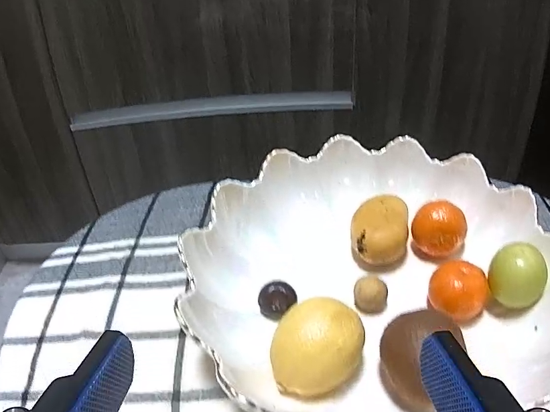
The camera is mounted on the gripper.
If the robot shifts sideways to the camera's right, does it go toward or away from the green apple? Toward.
In a mirrored copy of the camera image, which side of the green apple would the brown kiwi appear on: right or left? Right.
Would the mango have to move rightward in the picture to reach its centre? No.
Which way should the mango be pushed to move it toward the nearest side edge of the photo, right or left? Right.
After turning the image 90 degrees counterclockwise, is the dark plum above or below the brown kiwi? Below.
After turning this image 90 degrees to the right, is the scalloped white dish at (543,239) in the top or bottom half? Bottom.
